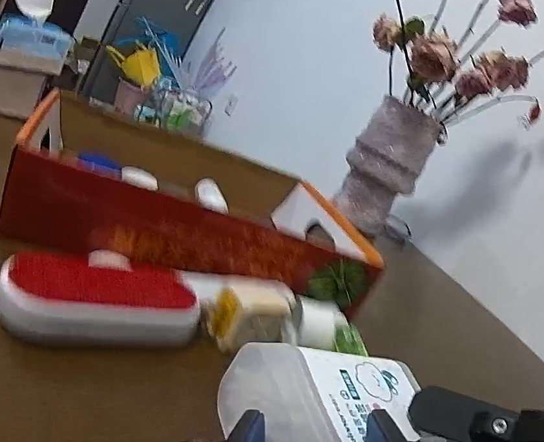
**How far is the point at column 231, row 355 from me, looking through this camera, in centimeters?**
31.2 cm

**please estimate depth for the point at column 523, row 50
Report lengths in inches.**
34.4 in

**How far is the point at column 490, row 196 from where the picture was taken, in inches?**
33.9 in

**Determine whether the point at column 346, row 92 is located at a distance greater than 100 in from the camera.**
no

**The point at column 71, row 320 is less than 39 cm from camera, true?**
yes

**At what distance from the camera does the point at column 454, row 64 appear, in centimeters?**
61.4 cm

